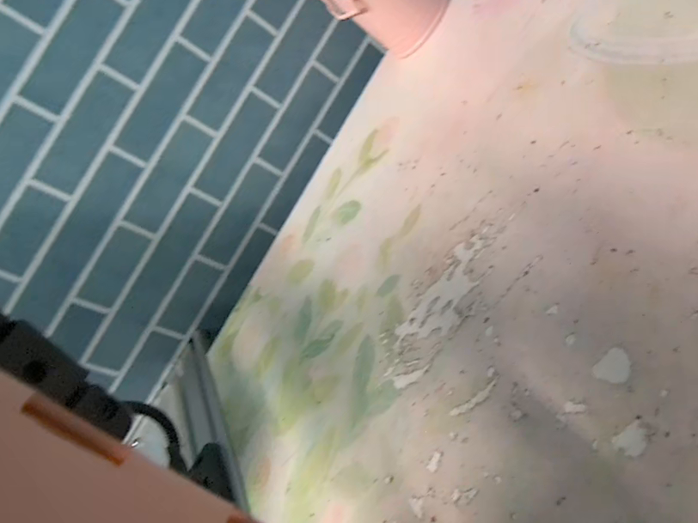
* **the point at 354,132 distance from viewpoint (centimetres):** 65
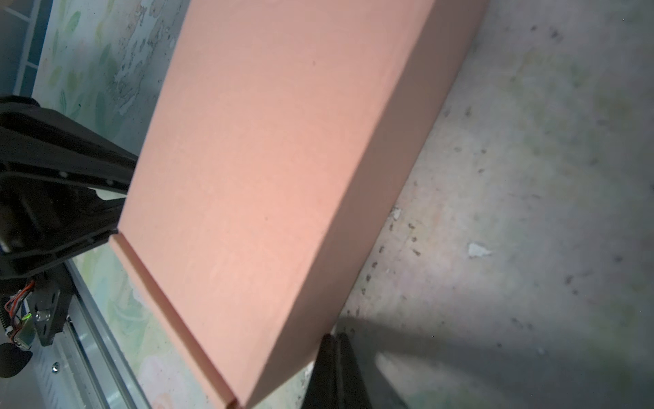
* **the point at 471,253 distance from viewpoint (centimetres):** 8
